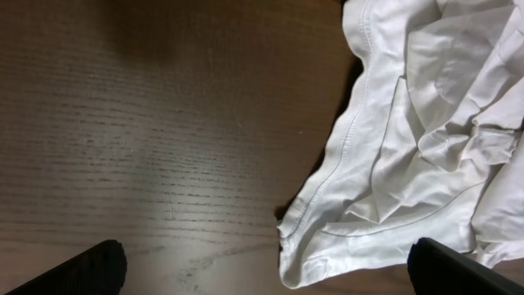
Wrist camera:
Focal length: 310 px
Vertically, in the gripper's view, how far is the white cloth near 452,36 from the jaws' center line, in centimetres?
up: 5.2 cm
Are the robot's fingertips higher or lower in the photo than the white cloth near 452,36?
lower
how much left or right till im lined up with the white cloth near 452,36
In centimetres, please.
right: 11.5 cm
